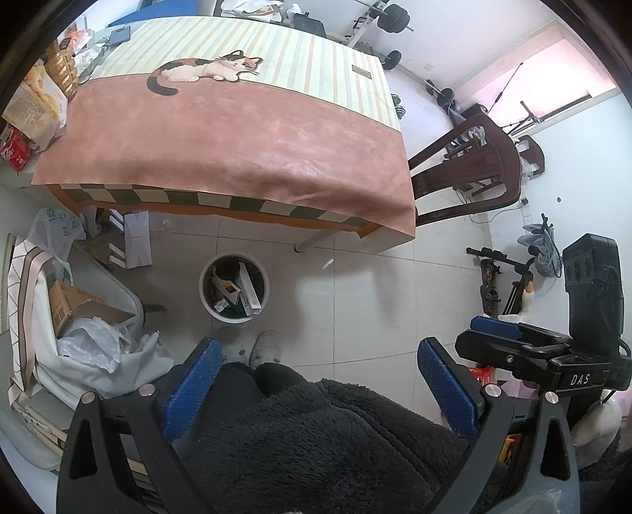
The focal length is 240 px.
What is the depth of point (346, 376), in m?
1.19
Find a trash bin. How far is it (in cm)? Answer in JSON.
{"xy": [209, 293], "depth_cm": 83.9}
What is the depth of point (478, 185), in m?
2.05
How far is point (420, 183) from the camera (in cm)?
102.6
